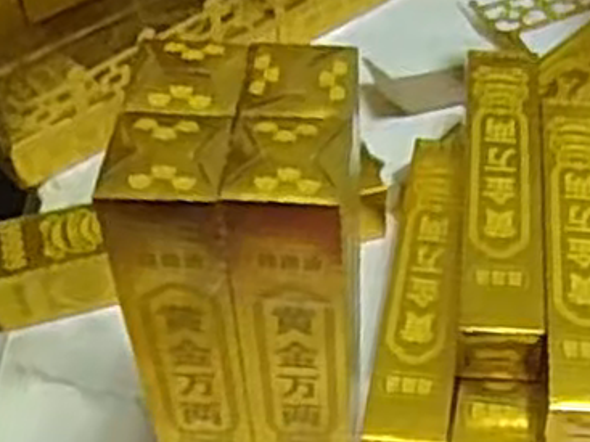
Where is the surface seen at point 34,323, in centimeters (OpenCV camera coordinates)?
(-14.0, 5.7, 66.6)

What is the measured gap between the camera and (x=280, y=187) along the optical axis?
0.399 m

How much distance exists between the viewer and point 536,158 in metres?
0.597

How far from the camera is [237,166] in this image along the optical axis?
1.337 ft

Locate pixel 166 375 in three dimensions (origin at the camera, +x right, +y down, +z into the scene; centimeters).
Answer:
(-5.1, 6.3, 48.3)

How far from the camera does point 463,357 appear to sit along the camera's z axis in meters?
0.558

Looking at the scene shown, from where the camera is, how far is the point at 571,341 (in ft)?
1.711

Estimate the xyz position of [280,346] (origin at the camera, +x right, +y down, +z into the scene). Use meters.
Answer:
(-0.004, 0.050, 0.459)

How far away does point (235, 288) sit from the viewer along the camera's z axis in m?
0.436

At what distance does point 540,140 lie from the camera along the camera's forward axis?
60.3 cm

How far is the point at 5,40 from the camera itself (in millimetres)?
782

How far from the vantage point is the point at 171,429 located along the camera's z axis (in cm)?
51.4
